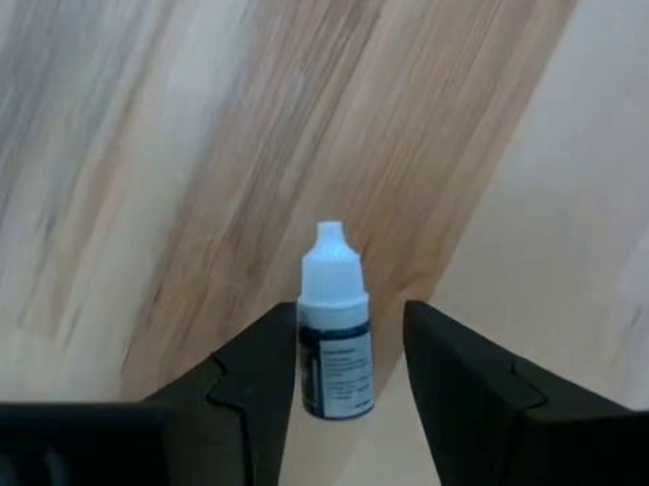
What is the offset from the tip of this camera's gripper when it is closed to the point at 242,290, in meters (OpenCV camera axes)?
(-0.030, -0.007, 0.012)

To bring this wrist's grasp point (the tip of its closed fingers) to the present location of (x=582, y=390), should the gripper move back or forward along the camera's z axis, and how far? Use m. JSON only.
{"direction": "back", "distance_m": 0.046}

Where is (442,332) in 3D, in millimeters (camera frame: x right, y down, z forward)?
(23, 18, 86)

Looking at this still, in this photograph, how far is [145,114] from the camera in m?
0.114

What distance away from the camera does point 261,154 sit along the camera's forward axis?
11.6 centimetres

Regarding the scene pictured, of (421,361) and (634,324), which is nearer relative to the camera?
(421,361)

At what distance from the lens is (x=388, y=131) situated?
0.116 meters

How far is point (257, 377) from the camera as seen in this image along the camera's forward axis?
0.067 metres

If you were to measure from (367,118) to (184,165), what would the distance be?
0.164 feet

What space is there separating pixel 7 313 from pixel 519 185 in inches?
5.80

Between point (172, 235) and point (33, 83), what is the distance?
0.176 feet

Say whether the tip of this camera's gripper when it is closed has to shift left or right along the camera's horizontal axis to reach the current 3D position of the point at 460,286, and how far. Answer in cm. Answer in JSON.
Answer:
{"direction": "right", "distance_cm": 3.0}

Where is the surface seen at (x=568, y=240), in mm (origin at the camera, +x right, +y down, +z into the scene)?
(66, -1, 121)

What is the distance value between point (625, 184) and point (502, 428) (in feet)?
0.292

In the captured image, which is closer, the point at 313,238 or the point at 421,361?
the point at 421,361

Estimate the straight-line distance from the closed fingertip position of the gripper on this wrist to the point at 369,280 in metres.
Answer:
0.016

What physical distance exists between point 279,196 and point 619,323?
0.334ft

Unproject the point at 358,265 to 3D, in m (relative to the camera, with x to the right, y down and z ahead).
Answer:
(0.008, 0.005, 0.103)

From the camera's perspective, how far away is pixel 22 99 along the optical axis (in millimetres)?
113

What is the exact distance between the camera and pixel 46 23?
11.1cm

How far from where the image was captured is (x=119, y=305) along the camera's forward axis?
12.2 cm

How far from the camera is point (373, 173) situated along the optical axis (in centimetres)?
11.7

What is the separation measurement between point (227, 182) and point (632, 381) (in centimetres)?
12.8

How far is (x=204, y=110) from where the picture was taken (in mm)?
114
